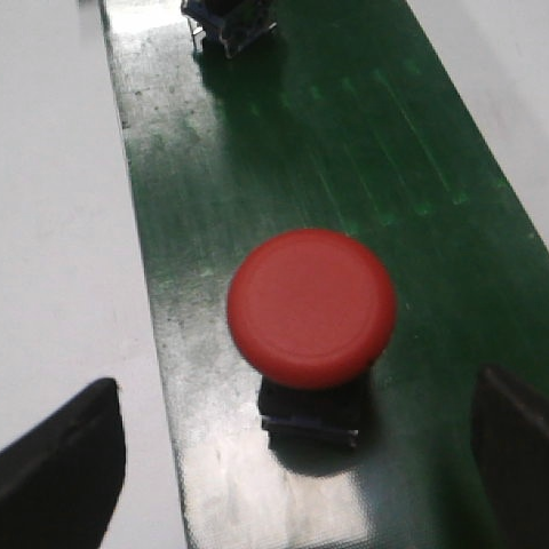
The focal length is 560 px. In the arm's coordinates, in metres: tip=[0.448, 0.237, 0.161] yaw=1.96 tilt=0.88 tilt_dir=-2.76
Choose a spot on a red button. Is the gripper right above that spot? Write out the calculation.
Red button: at (310, 296)
Spot straight below the gripper: (305, 474)
Offset right in the picture: about 0.002 m
Offset up in the picture: about 0.027 m
Picture right, in the arm's axes = (cos(yaw), sin(yaw)) = (cos(1.96), sin(1.96)) = (-0.379, 0.925)
Picture up, in the arm's axes = (-sin(yaw), cos(yaw)) = (-0.925, -0.379)
Move = offset right * picture right + offset up * picture up = 0.002 * (-0.379, 0.925) + 0.027 * (-0.925, -0.379) = (-0.026, -0.008) m
New position = tip + move = (0.448, 0.237) + (-0.026, -0.008) = (0.422, 0.229) m
Distance to move = sqrt((-0.026)^2 + (-0.008)^2) = 0.027 m
Lined up (within 0.02 m)? 0.027 >= 0.02, so no
